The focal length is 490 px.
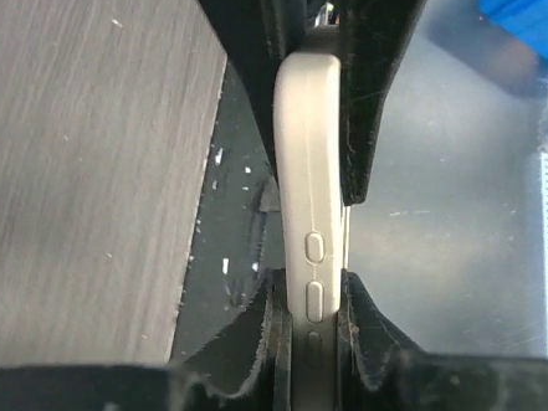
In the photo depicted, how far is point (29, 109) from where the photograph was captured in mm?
371

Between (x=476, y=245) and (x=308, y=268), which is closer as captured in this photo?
(x=308, y=268)

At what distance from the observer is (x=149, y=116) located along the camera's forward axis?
16.19 inches

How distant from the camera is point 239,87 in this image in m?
0.456

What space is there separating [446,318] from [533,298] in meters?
0.157

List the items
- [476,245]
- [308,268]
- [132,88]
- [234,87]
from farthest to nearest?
[476,245]
[234,87]
[132,88]
[308,268]

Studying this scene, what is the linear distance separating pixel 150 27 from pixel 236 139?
11.8 centimetres

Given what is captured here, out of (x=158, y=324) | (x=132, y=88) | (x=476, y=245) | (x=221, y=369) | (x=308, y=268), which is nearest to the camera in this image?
(x=221, y=369)

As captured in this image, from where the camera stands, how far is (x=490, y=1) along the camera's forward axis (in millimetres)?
644

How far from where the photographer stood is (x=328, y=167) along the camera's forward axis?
9.2 centimetres

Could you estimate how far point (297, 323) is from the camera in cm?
10.2

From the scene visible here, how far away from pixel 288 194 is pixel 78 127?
0.329 metres

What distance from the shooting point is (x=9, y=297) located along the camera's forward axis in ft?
1.106

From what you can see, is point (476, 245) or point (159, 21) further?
point (476, 245)

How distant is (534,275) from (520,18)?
1.154 ft

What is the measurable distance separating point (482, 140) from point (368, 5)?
1.898 feet

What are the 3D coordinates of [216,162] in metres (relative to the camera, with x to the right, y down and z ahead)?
(-0.048, -0.037, 0.428)

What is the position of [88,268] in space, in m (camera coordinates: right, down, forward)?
(-0.132, 0.046, 0.363)

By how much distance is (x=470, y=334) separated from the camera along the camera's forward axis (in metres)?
0.515

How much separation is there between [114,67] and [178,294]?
18.9 centimetres

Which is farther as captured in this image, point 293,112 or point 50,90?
point 50,90

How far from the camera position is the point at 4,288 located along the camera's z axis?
0.337 metres

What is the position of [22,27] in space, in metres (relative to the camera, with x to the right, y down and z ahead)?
(-0.186, -0.132, 0.382)
